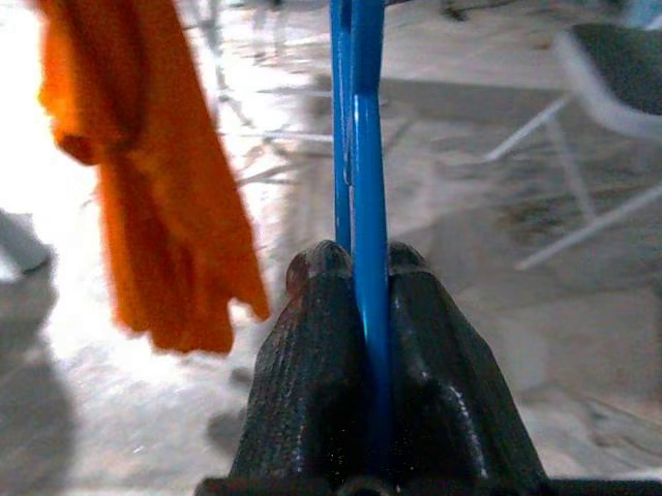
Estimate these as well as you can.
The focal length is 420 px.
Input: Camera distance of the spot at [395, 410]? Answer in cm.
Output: Roughly 6.3 centimeters
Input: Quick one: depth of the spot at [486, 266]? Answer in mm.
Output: Roughly 921 millimeters
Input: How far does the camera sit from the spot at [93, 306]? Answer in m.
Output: Roughly 0.873 meters
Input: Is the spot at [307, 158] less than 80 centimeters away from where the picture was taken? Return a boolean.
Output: False
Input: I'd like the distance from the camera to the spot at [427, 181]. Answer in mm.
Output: Roughly 1096 millimeters
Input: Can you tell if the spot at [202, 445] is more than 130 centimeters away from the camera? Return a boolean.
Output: False
